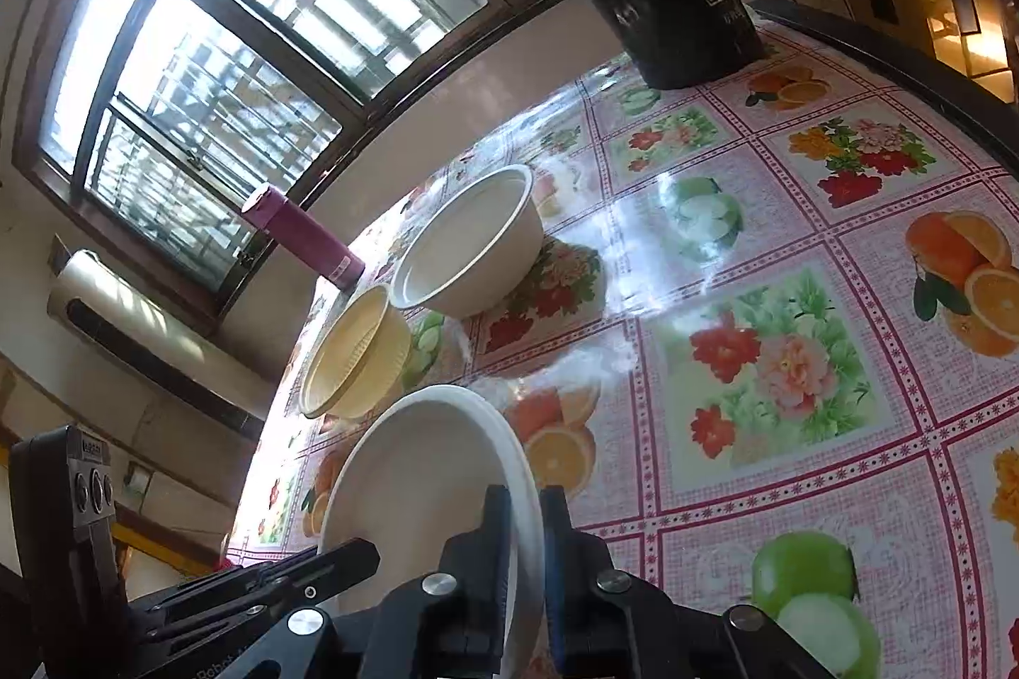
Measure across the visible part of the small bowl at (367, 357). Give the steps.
True size: about 10.4 cm
Opposite edges: (328, 412), (392, 305)
Apparent size = sqrt((392 - 328)^2 + (412 - 305)^2) = 125 px
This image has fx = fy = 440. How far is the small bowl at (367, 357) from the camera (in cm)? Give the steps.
Depth = focal length * true size / apparent size = 440 * 10.4 / 125 = 36.6 cm
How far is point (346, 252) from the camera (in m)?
0.64
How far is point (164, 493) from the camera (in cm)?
154.2
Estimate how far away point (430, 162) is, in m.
1.25
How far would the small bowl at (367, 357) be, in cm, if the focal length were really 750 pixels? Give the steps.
Depth = focal length * true size / apparent size = 750 * 10.4 / 125 = 62.4 cm
